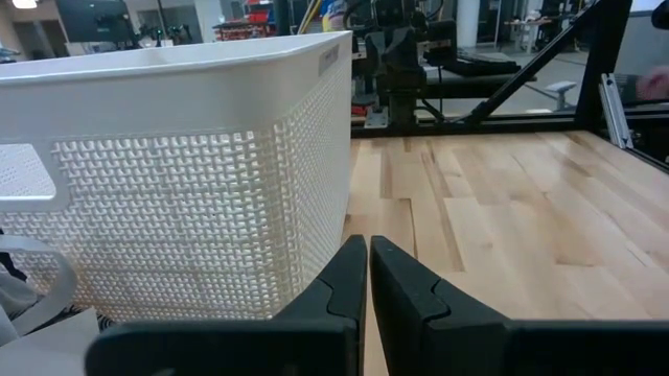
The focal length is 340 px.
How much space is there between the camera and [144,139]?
0.126 metres

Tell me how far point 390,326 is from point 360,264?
0.053 ft

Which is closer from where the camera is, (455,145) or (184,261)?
(184,261)

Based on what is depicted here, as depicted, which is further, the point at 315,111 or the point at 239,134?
the point at 315,111

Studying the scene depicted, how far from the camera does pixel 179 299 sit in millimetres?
172

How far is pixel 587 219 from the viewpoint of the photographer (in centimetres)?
39.7

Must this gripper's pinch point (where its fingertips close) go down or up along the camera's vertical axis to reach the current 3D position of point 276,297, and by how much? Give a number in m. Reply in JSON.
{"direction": "down", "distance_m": 0.032}

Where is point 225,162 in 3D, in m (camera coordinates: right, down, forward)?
(-0.042, -0.011, 0.127)

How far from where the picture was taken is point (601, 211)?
0.410 m

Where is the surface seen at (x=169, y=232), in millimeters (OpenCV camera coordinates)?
(-74, 18, 149)

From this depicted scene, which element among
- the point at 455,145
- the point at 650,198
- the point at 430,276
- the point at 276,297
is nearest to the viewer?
the point at 430,276

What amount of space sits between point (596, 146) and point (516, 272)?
1.403ft

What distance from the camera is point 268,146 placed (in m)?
0.126

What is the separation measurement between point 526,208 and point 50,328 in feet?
1.538

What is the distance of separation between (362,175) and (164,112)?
468 millimetres

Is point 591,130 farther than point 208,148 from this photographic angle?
Yes

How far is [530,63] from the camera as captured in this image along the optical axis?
0.685m

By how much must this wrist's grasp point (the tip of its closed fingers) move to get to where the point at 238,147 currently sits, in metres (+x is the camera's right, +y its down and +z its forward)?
(-0.046, -0.035, 0.014)

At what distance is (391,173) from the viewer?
1.879 ft

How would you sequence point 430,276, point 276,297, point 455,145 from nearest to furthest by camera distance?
point 430,276 < point 276,297 < point 455,145

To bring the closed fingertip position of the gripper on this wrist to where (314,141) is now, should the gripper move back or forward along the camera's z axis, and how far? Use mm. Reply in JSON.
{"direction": "forward", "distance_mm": 72}

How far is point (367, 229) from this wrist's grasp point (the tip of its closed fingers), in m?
0.318

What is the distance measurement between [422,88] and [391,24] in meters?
0.195

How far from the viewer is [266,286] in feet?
0.523

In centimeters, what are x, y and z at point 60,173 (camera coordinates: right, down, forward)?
(-11.5, -0.7, 13.9)

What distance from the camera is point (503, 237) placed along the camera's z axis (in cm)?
38.2

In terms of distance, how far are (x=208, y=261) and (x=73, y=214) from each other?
0.064m
